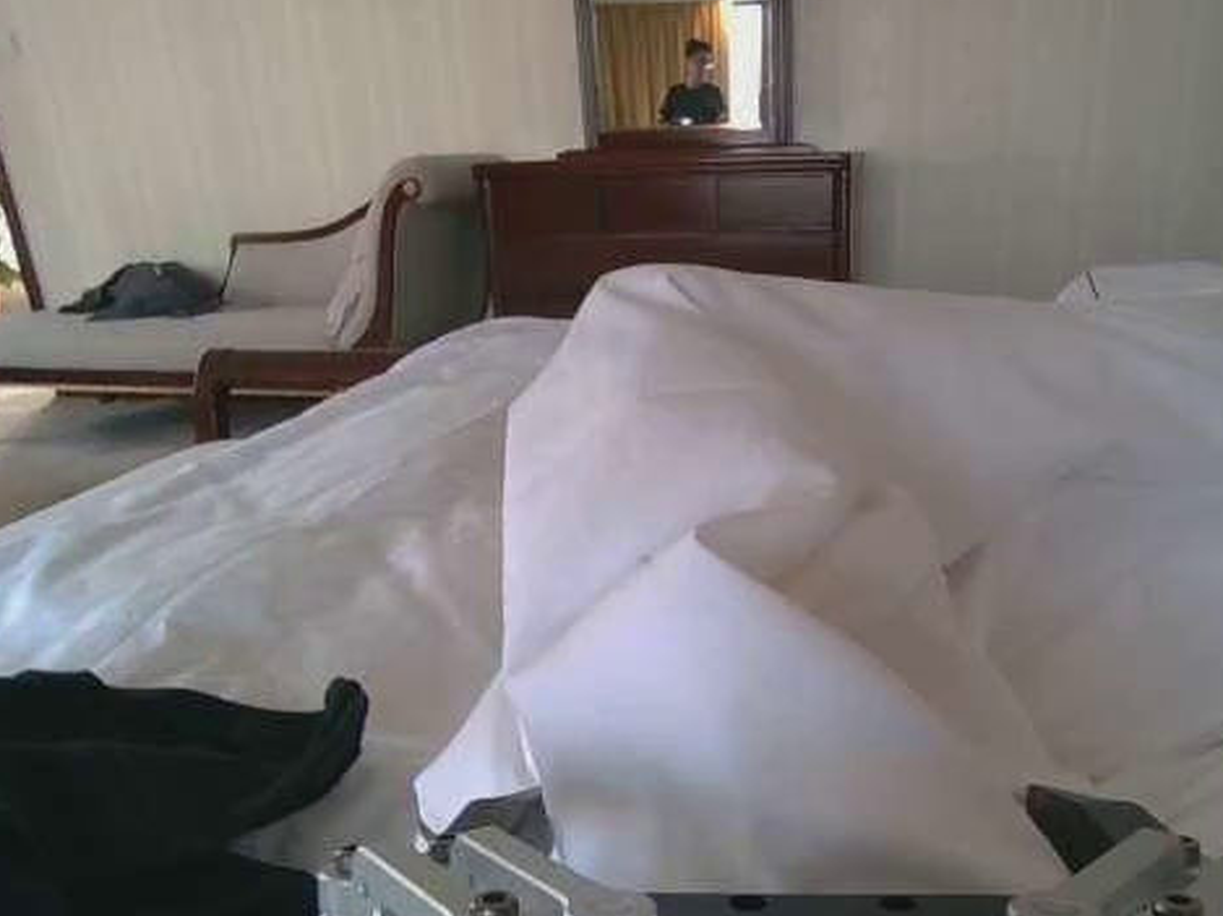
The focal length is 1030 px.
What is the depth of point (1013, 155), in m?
3.304
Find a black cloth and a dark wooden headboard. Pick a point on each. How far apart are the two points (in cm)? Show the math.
Black cloth: at (144, 290), depth ~ 357.8 cm
Dark wooden headboard: at (585, 212), depth ~ 311.9 cm
Gap across the image ~ 163.9 cm
Depth gap = 357.8 - 311.9 = 45.9 cm
Distance = sqrt(gap across the image**2 + depth gap**2) = sqrt(163.9**2 + 45.9**2) = 170.2 cm
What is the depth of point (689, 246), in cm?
311.0
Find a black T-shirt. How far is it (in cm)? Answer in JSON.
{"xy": [700, 105], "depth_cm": 336.6}
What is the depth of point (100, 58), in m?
3.659
